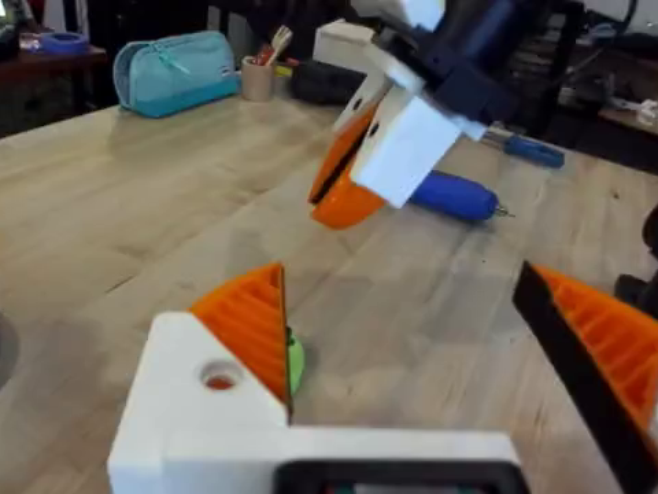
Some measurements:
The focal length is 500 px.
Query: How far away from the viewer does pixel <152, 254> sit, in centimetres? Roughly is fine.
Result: ~46 centimetres
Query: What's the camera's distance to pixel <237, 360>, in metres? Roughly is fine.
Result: ~0.11 metres
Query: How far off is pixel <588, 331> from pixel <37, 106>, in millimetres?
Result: ~2896 millimetres
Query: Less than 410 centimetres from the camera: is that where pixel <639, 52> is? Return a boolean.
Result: true
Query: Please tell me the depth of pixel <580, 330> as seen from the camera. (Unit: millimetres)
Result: ~139 millimetres
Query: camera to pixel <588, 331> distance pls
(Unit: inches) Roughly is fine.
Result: ~5 inches
